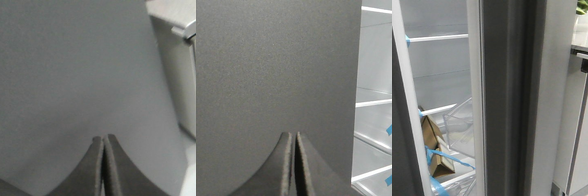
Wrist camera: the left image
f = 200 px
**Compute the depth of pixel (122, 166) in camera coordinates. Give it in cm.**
Approximately 8.0 cm.

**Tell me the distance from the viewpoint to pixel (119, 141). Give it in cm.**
Somewhere near 37.3 cm.

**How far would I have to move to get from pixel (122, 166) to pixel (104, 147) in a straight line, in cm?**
1.9 cm or so.

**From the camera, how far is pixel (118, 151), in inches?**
3.6 in, roughly.

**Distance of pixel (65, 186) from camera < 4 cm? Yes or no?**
no

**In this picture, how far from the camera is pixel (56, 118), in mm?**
Around 158 mm.

